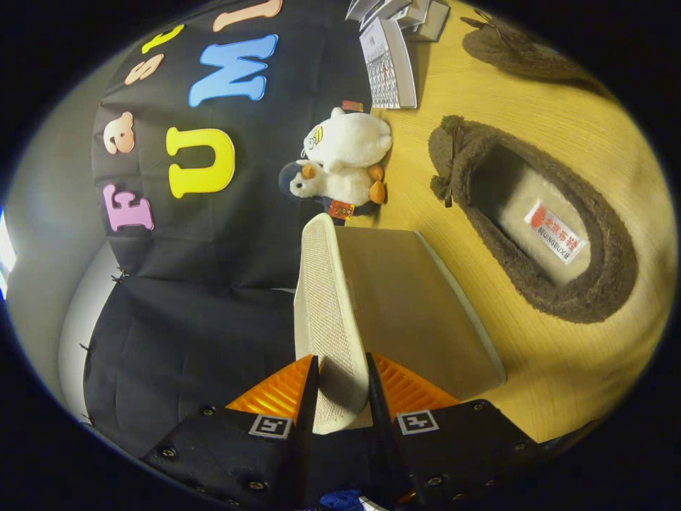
- Can you tell if the storage box seen at (406, 305) is more than 15 in away from the camera? (yes/no)
- no
- What distance separates pixel (444, 345) from the camera? Answer in a sentence.
- The picture puts pixel (444, 345) at a depth of 6.8 in.
- In three-dimensional space, how far apart are pixel (296, 209) and the storage box seen at (406, 305)? Answer in a sentence.
- The estimated distance from the storage box seen at (406, 305) to pixel (296, 209) is 29.9 in.
- camera to pixel (265, 233) longer than camera to pixel (342, 103)? (yes/no)
- yes
- Give me the range from the camera to pixel (367, 119). Answer in a sentence.
- The depth of pixel (367, 119) is 15.6 in.
- Range to pixel (296, 209)? Answer in a sentence.
- Looking through the camera, pixel (296, 209) is about 34.6 in away.
